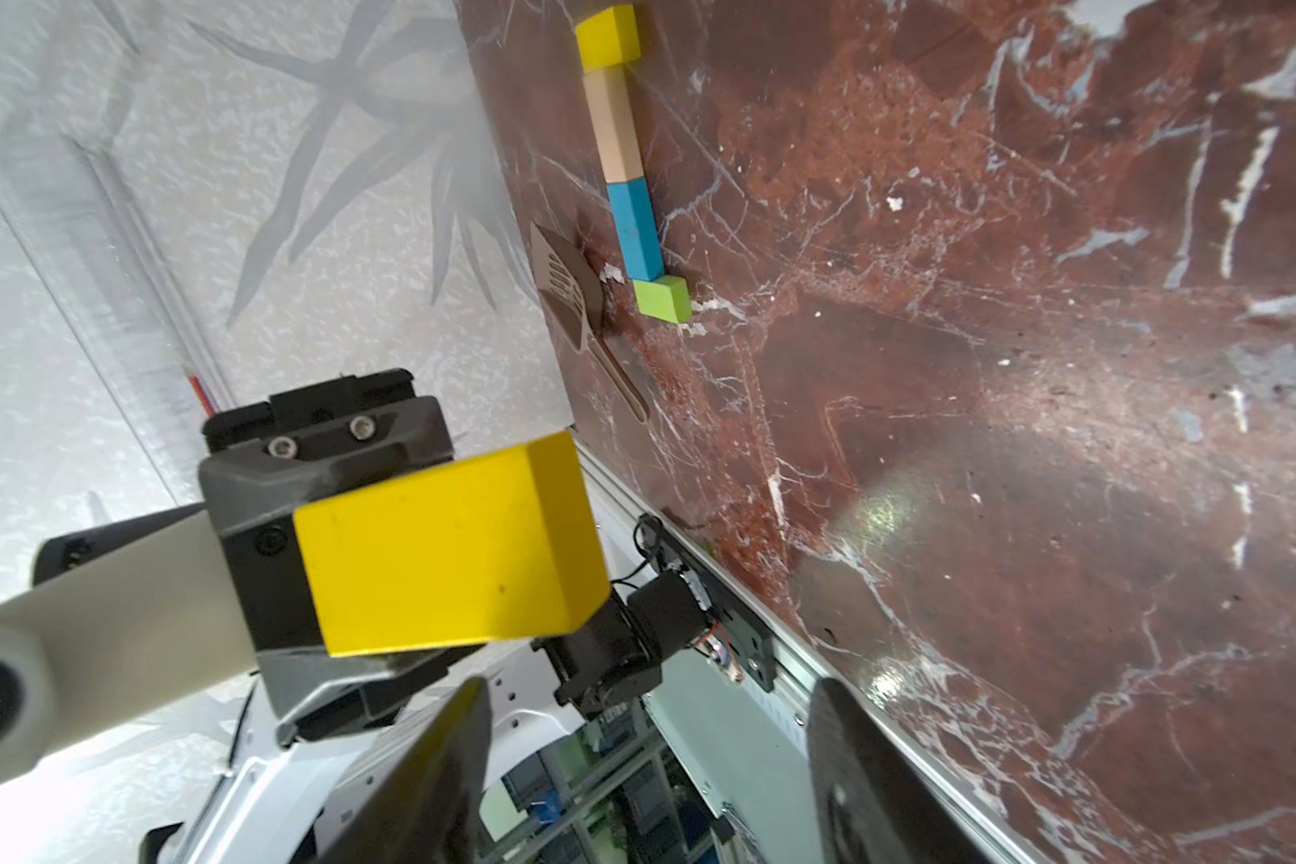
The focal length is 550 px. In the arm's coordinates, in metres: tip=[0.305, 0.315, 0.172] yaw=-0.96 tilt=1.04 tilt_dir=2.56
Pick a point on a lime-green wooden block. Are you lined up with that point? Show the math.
Lime-green wooden block: pixel (665, 297)
Spot straight below the gripper: (1134, 352)
Offset right in the image ≈ -0.212 m
Offset up in the image ≈ -0.108 m, after correcting for the viewing angle (in raw pixels, the point is above the landing spot)
Image right, in the arm's axes = (cos(yaw), sin(yaw)) = (cos(-0.96), sin(-0.96)) = (0.574, -0.819)
Image up, in the arm's axes = (-sin(yaw), cos(yaw)) = (0.819, 0.574)
Move = offset right × image right + offset up × image up = -0.212 × (0.574, -0.819) + (-0.108) × (0.819, 0.574) = (-0.210, 0.112) m
Target = tip + move = (0.305, 0.315) + (-0.210, 0.112) = (0.095, 0.427) m
Length of the move = √((-0.210)² + 0.112²) = 0.238 m
Lined up (within 0.02 m)? 0.238 ≥ 0.02, so no
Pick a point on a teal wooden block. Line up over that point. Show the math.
Teal wooden block: pixel (637, 229)
Spot straight below the gripper: (1134, 352)
Offset right in the image ≈ -0.244 m
Offset up in the image ≈ -0.078 m, after correcting for the viewing angle (in raw pixels, the point is above the landing spot)
Image right, in the arm's axes = (cos(yaw), sin(yaw)) = (cos(-0.96), sin(-0.96)) = (0.574, -0.819)
Image up, in the arm's axes = (-sin(yaw), cos(yaw)) = (0.819, 0.574)
Move = offset right × image right + offset up × image up = -0.244 × (0.574, -0.819) + (-0.078) × (0.819, 0.574) = (-0.204, 0.155) m
Target = tip + move = (0.305, 0.315) + (-0.204, 0.155) = (0.101, 0.470) m
Length of the move = √((-0.204)² + 0.155²) = 0.256 m
Lined up before the move (within 0.02 m)? 0.256 ≥ 0.02, so no
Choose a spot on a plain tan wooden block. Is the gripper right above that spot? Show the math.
Plain tan wooden block: pixel (616, 118)
Spot straight below the gripper: (1134, 352)
Offset right in the image ≈ -0.270 m
Offset up in the image ≈ -0.022 m, after correcting for the viewing angle (in raw pixels, the point is above the landing spot)
Image right, in the arm's axes = (cos(yaw), sin(yaw)) = (cos(-0.96), sin(-0.96)) = (0.574, -0.819)
Image up, in the arm's axes = (-sin(yaw), cos(yaw)) = (0.819, 0.574)
Move = offset right × image right + offset up × image up = -0.270 × (0.574, -0.819) + (-0.022) × (0.819, 0.574) = (-0.173, 0.209) m
Target = tip + move = (0.305, 0.315) + (-0.173, 0.209) = (0.132, 0.524) m
Length of the move = √((-0.173)² + 0.209²) = 0.271 m
Lined up (within 0.02 m)? 0.271 ≥ 0.02, so no
